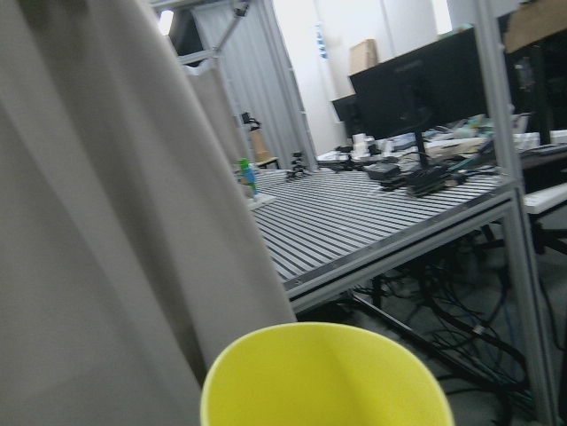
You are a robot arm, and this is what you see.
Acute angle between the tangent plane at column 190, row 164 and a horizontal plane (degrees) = 88
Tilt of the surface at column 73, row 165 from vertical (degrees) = 6
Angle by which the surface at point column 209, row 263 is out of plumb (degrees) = 6
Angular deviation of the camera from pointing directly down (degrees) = 77
